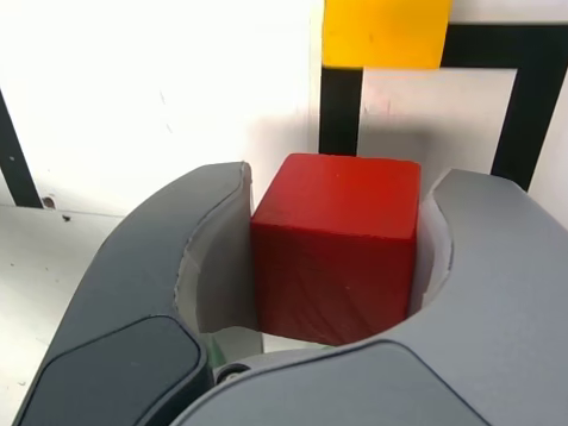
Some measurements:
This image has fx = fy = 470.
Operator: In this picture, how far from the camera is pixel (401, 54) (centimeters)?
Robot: 16.0 cm
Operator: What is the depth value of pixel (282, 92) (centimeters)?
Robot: 21.5 cm
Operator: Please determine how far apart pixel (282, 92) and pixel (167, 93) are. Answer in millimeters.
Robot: 57 mm
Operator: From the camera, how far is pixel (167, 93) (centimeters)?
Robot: 22.4 cm
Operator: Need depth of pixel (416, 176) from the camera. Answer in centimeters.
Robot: 12.9 cm
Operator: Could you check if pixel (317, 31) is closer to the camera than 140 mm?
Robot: no
